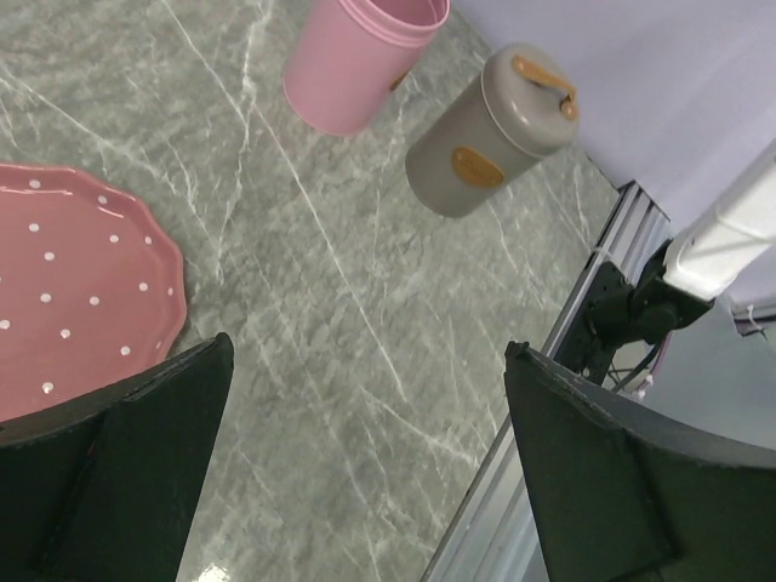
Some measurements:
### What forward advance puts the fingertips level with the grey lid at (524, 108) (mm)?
About 306 mm along the axis.

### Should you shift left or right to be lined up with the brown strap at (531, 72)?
Right, I think.

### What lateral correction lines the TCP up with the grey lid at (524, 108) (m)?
Just about 0.122 m to the right.

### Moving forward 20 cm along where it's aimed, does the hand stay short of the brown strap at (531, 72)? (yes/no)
yes

